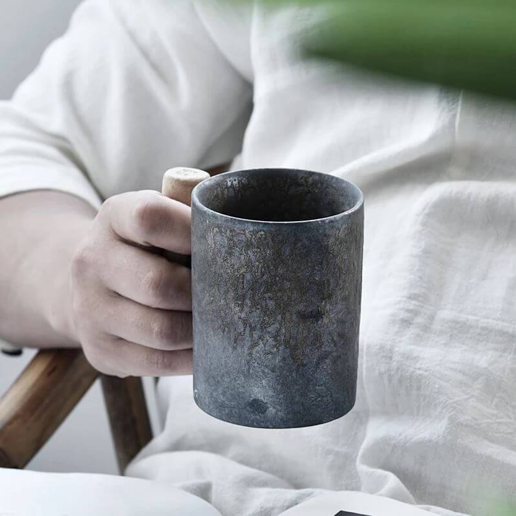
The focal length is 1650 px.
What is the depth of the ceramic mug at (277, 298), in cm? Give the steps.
Edges: (277, 168), (277, 429)
Real size: about 12.1 cm
Size in pixels = 429 - 168 = 261 px
Distance = focal length * real size / size in pixels = 1650 * 12.1 / 261 = 76.5 cm
